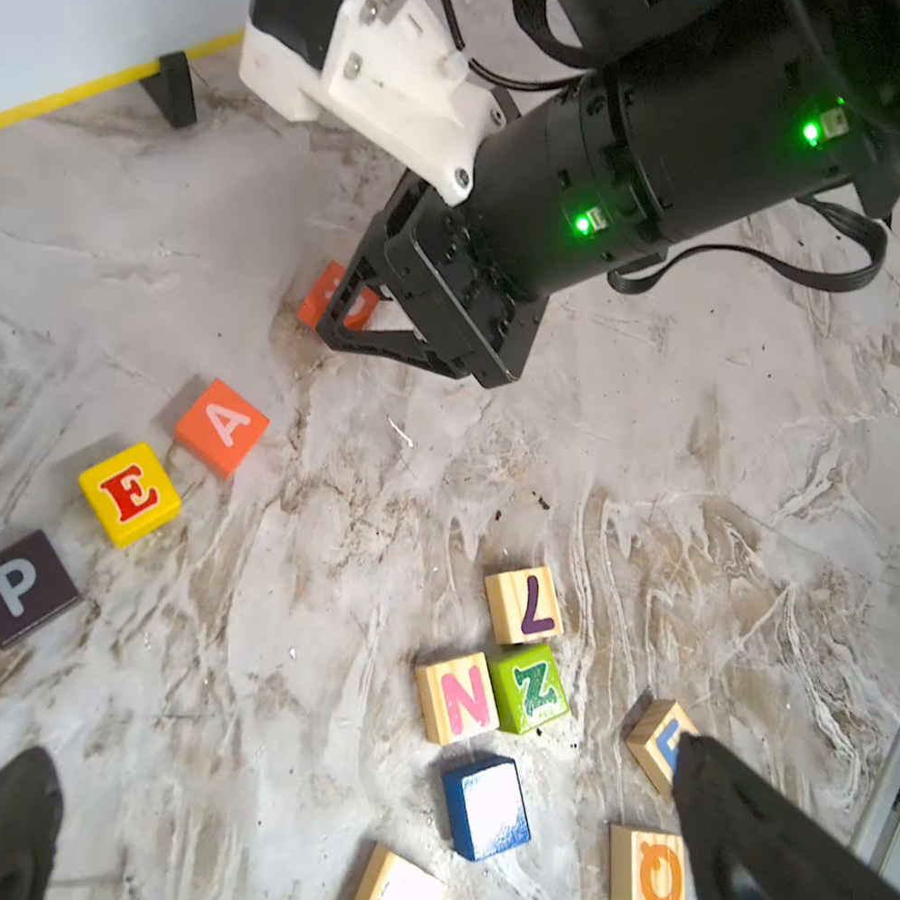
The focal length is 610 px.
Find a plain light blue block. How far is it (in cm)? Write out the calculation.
Position in the image: (484, 789)
Endpoints: (449, 816), (523, 800)
Size in pixels = √((523 - 449)² + (816 - 800)²) = 76 px
True size ≈ 3.2 cm
Distance = focal length · true size / size in pixels = 610 · 3.2 / 76 = 25.7 cm
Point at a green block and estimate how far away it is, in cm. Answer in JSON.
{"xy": [525, 675], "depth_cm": 27.0}
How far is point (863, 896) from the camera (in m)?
0.063
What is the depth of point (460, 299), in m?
0.204
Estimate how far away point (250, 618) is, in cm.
25.9
